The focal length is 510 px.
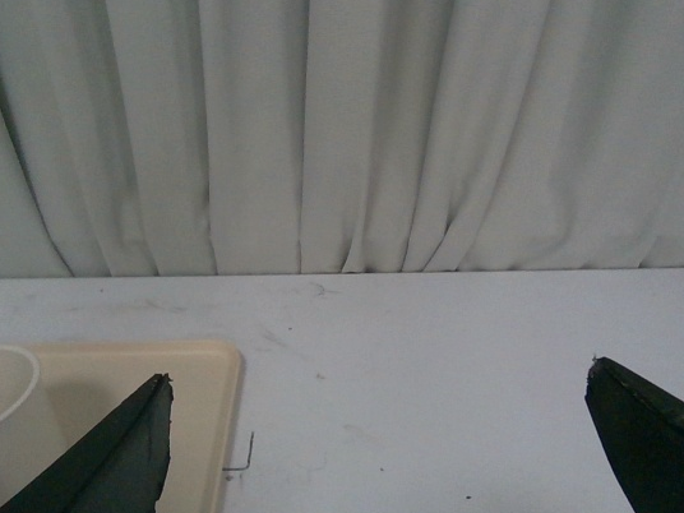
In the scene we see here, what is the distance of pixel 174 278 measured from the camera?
2.012 feet

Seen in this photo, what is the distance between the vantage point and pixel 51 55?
1.414 ft

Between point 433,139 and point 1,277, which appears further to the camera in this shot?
point 1,277

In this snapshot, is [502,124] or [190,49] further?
[502,124]

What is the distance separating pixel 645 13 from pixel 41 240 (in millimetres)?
657

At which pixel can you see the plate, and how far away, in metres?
(195, 383), 0.460 metres

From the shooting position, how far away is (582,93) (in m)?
0.513

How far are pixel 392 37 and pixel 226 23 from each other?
150mm

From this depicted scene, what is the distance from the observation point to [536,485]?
0.383 m

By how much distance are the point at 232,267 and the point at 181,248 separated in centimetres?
6.5

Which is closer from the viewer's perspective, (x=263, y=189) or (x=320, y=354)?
(x=320, y=354)

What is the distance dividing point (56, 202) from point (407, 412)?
1.406ft

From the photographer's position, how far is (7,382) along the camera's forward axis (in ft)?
1.197

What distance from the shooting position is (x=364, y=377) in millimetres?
478

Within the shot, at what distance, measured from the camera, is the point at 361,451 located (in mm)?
403

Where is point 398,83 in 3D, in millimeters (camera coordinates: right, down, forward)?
(55, -168, 498)

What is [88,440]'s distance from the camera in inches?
2.97

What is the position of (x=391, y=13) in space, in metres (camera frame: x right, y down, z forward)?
(0.043, -0.216, 0.454)
